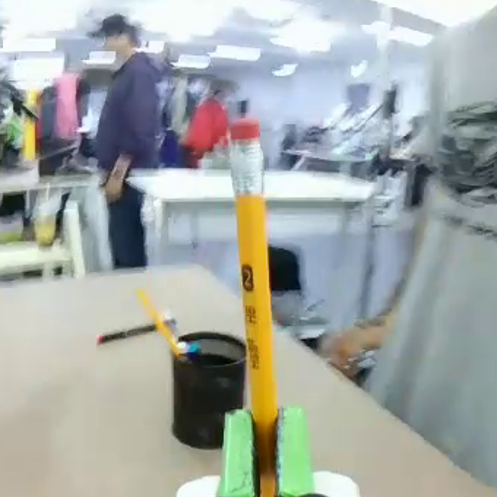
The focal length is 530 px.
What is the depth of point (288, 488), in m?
0.112
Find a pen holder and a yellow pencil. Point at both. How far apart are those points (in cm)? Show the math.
Pen holder: pixel (206, 376), depth ~ 50.3 cm
Yellow pencil: pixel (255, 290), depth ~ 12.6 cm
Difference across the image ~ 7.8 cm
Depth difference = 50.3 - 12.6 = 37.7 cm
Straight-line distance = sqrt(difference across the image**2 + depth difference**2) = sqrt(7.8**2 + 37.7**2) = 38.5 cm
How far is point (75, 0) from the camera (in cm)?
366.6
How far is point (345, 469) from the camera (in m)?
0.510
